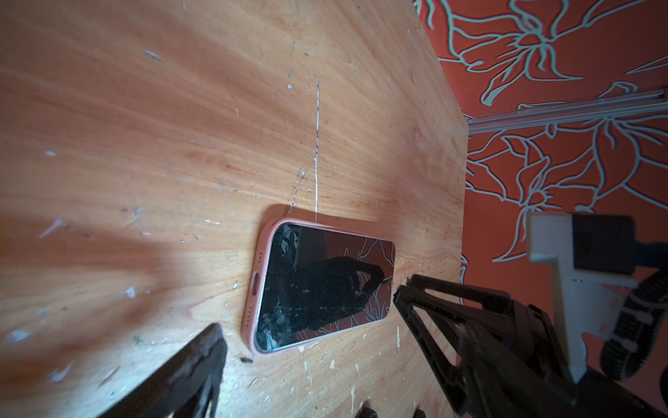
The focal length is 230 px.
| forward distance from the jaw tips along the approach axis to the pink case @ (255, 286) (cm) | 3.8 |
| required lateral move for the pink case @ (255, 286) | left |
